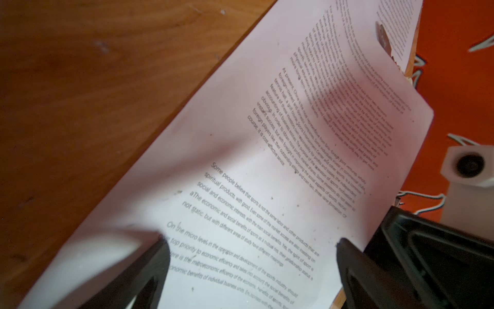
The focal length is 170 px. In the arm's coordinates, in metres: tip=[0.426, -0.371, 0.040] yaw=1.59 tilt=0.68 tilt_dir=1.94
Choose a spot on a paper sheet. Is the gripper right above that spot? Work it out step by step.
Paper sheet: pixel (275, 170)
Going straight down, the gripper lands at: (228, 228)
Error right in the picture: about 0.043 m
Error up in the picture: about 0.027 m
Picture right, in the arm's axes = (cos(yaw), sin(yaw)) = (cos(1.59), sin(1.59)) = (-0.019, 1.000)
Picture up, in the arm's axes = (-sin(yaw), cos(yaw)) = (-1.000, -0.019)
Move = error right * picture right + error up * picture up = 0.043 * (-0.019, 1.000) + 0.027 * (-1.000, -0.019) = (-0.028, 0.042) m
New position = tip + move = (0.426, -0.371) + (-0.028, 0.042) = (0.398, -0.329) m
Distance to move = sqrt((-0.028)^2 + 0.042^2) = 0.050 m
Lined up (within 0.02 m)? 0.050 >= 0.02, so no
